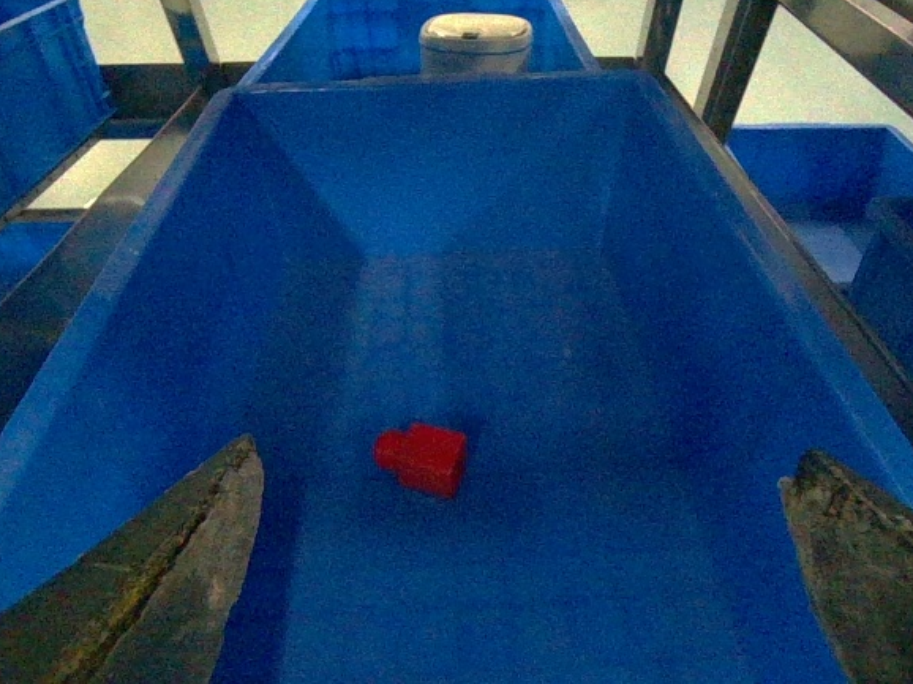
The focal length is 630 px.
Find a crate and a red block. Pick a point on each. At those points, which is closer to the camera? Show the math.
Crate: at (332, 29), depth ~ 89.0 cm
Red block: at (422, 458), depth ~ 40.2 cm
Depths: 40.2 < 89.0
Closer: red block
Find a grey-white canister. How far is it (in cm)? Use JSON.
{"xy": [476, 41], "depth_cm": 72.8}
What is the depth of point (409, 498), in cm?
41.8
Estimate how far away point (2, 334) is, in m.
0.50
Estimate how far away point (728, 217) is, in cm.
36.3
